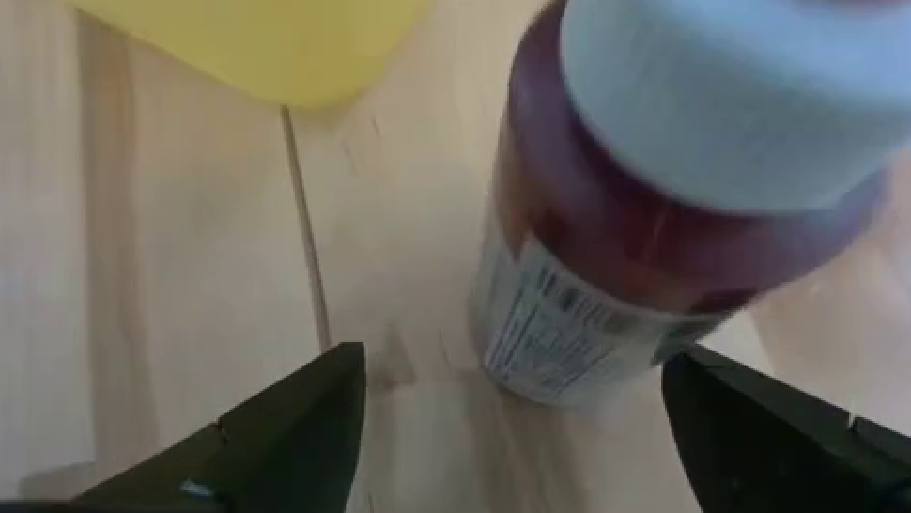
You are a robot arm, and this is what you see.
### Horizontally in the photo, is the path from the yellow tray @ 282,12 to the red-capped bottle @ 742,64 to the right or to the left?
right

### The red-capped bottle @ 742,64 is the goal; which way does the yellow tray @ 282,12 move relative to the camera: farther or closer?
closer

